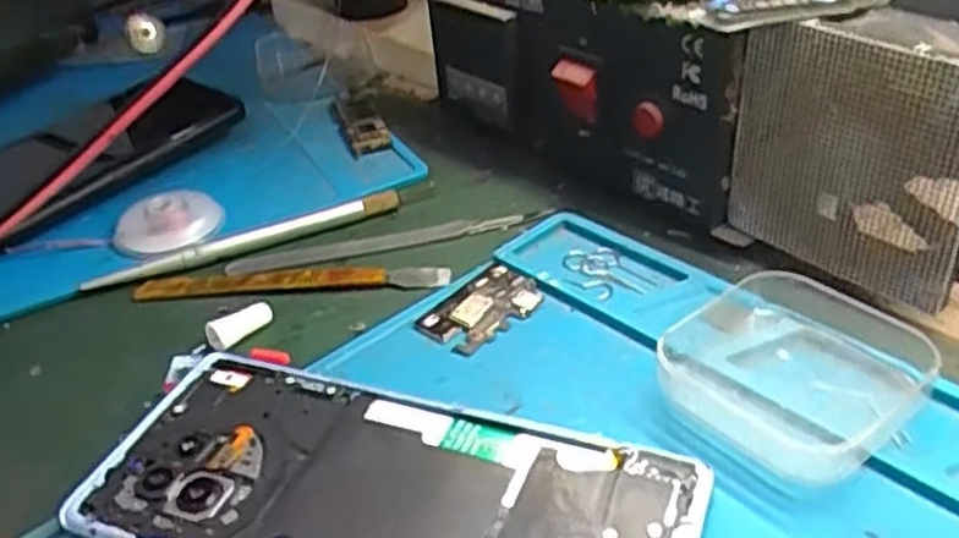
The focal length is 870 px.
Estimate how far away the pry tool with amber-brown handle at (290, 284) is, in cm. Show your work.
Edges: (133, 288), (451, 274)
True span ≈ 12.1 cm
Span in the image = √((451 − 133)² + (288 − 274)²) = 318 px
Depth = focal length × true span / span in the image = 870 × 12.1 / 318 = 33.1 cm
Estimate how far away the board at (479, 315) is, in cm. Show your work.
Edges: (437, 342), (529, 277)
True span ≈ 3.9 cm
Span in the image = √((529 − 437)² + (342 − 277)²) = 113 px
Depth = focal length × true span / span in the image = 870 × 3.9 / 113 = 30.0 cm
